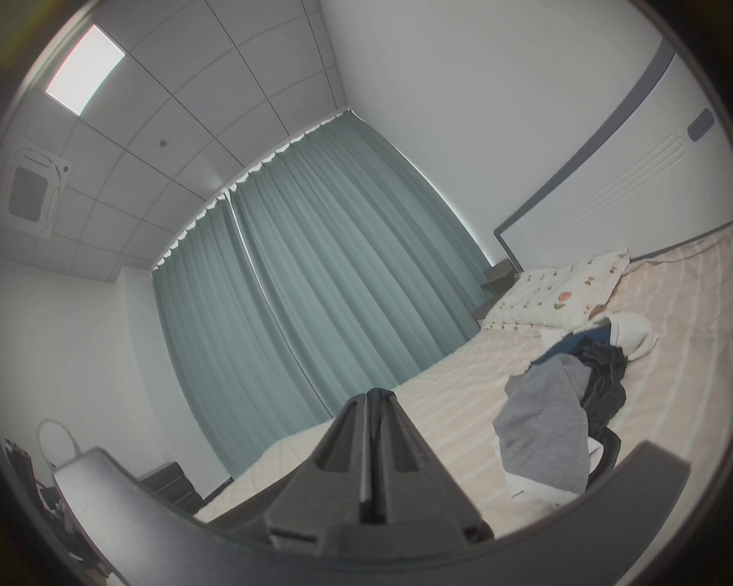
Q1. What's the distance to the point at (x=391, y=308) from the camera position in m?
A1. About 1.47m

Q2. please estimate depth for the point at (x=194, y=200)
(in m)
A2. About 1.68m

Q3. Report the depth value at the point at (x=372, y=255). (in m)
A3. About 1.53m

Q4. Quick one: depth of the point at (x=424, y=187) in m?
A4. About 1.53m

